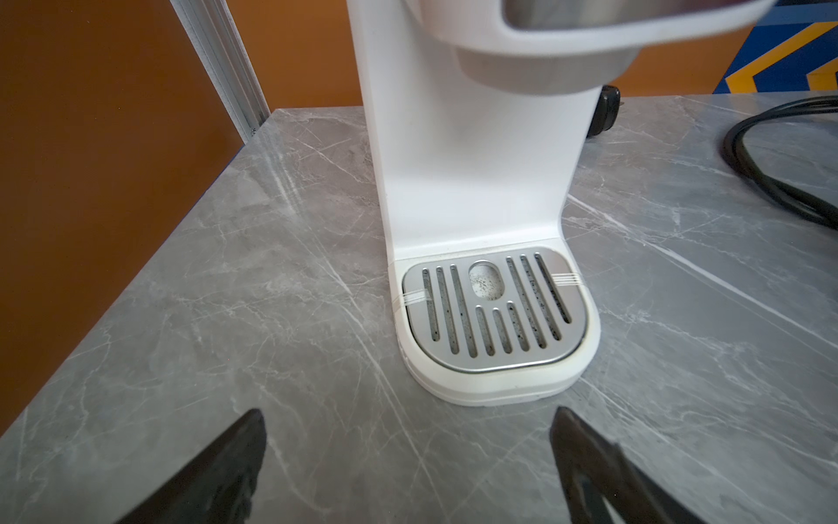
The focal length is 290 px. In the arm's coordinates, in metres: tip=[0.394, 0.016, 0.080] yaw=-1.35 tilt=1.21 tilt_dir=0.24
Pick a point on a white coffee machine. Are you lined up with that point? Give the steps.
White coffee machine: pixel (443, 143)
Spot straight below the gripper: (419, 464)
Error right in the picture ≈ 0.020 m
Error up in the picture ≈ 0.110 m
Picture right, in the arm's axes = (cos(yaw), sin(yaw)) = (cos(-1.35), sin(-1.35)) = (0.219, -0.976)
Picture up, in the arm's axes = (-sin(yaw), cos(yaw)) = (0.976, 0.219)
Move = error right × picture right + error up × picture up = 0.020 × (0.219, -0.976) + 0.110 × (0.976, 0.219) = (0.112, 0.005) m
New position = tip + move = (0.394, 0.016) + (0.112, 0.005) = (0.506, 0.021) m
Length of the move = √(0.112² + 0.005²) = 0.112 m
Lined up (within 0.02 m)? 0.112 ≥ 0.02, so no
